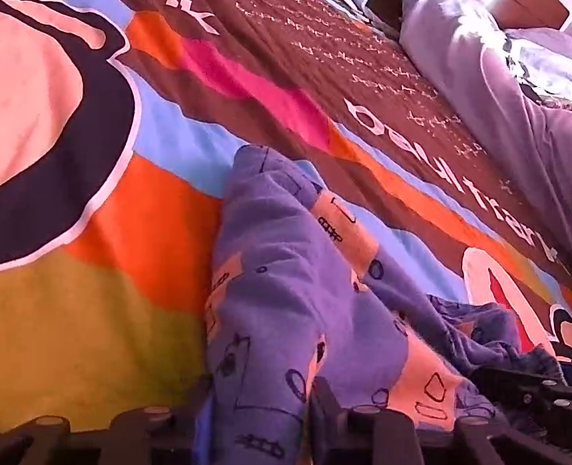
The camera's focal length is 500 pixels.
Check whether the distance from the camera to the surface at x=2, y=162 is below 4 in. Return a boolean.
false
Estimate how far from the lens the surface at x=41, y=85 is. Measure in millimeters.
226 mm
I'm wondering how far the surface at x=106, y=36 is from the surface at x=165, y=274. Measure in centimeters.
22.3 cm
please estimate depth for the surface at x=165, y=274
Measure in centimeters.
19.4 cm
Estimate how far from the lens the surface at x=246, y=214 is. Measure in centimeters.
19.4 cm
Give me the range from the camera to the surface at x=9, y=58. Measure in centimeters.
22.3 cm
